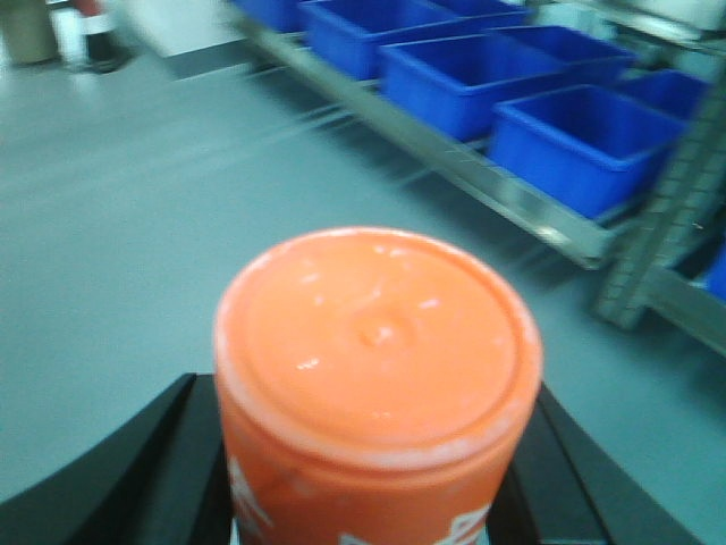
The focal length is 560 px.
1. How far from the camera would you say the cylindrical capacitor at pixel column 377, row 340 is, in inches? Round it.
Approx. 4in.
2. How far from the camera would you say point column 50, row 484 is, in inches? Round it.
Approx. 3in.
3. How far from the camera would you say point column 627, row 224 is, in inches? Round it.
Approx. 54in.
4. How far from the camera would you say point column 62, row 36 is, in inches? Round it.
Approx. 103in.
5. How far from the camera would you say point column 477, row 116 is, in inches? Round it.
Approx. 62in.
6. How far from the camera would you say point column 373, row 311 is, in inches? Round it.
Approx. 4in.
